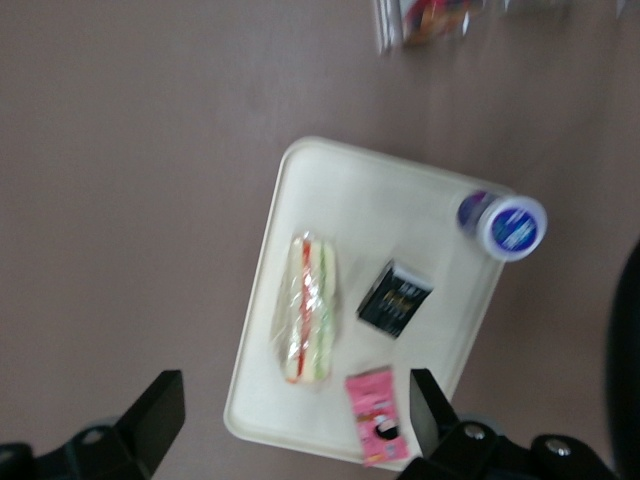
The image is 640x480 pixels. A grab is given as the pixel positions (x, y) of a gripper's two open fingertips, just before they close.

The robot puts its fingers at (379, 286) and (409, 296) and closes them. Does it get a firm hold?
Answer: No

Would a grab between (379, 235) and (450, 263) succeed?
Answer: No

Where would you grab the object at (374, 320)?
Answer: [[359, 280], [420, 312]]

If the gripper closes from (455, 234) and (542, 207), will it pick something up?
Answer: Yes

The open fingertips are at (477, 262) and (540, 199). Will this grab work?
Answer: Yes

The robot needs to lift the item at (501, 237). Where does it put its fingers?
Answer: [[478, 259], [520, 185]]

